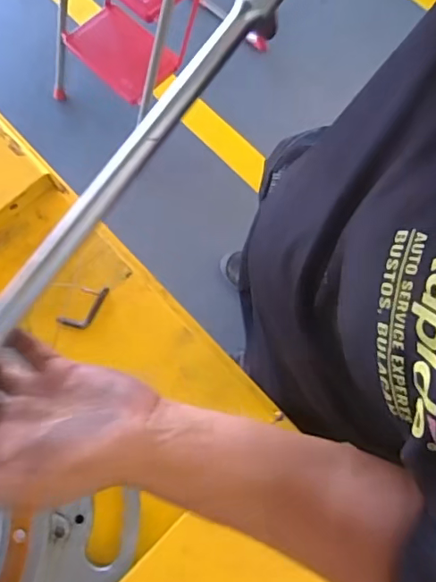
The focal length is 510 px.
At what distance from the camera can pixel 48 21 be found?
158.3 cm

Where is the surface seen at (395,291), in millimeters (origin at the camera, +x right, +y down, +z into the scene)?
(86, -1, 245)

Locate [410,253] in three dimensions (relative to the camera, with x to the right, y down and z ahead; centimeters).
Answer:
(9.1, -1.9, 23.9)

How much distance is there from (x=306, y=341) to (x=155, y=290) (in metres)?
0.261

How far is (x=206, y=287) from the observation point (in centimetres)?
144.8

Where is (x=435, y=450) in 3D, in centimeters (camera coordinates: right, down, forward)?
(9.2, 6.6, 21.9)

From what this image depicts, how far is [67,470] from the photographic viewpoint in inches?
11.35

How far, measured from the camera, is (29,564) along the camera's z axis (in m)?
0.510

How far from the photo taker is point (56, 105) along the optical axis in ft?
5.042

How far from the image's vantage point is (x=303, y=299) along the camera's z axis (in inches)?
15.23

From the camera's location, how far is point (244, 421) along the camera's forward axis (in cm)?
35.8

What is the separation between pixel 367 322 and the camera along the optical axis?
0.268 metres

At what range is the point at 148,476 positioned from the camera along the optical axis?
31.5 cm

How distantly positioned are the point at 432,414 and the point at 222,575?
1.258 feet
